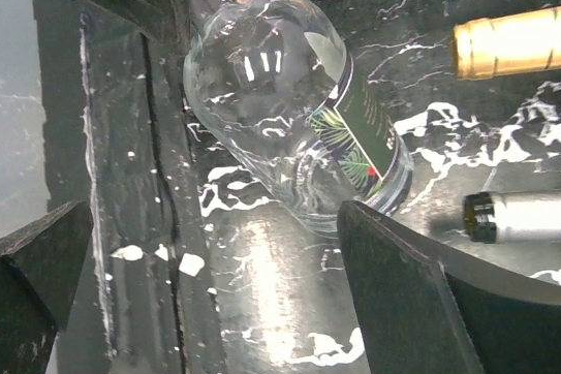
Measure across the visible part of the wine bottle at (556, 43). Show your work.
Actual size ≈ 2.7 cm
Edges: (553, 7), (559, 67)
Apparent size = √((559 − 553)² + (67 − 7)²) = 60 px
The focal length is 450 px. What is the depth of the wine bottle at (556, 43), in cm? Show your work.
Distance from the camera = focal length × actual size / apparent size = 450 × 2.7 / 60 = 20.2 cm
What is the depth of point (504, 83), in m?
0.33
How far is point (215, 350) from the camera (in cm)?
36.0
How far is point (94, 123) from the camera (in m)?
0.44
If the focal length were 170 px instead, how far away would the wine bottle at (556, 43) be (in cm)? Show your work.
Distance from the camera = focal length × actual size / apparent size = 170 × 2.7 / 60 = 7.7 cm
